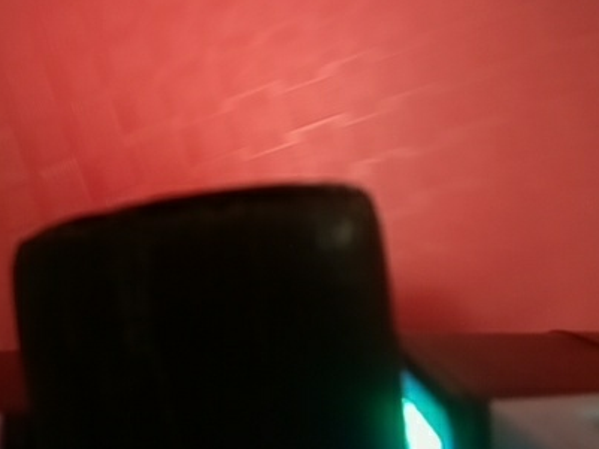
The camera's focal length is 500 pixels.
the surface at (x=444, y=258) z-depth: 105 millimetres.
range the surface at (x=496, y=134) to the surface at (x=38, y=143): 92 millimetres.
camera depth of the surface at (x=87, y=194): 90 millimetres.
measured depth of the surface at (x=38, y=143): 86 millimetres.
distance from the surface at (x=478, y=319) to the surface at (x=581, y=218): 32 millimetres.
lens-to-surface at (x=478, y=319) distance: 108 millimetres.
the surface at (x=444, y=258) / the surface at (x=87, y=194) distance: 73 millimetres.
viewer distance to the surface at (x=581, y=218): 112 millimetres.
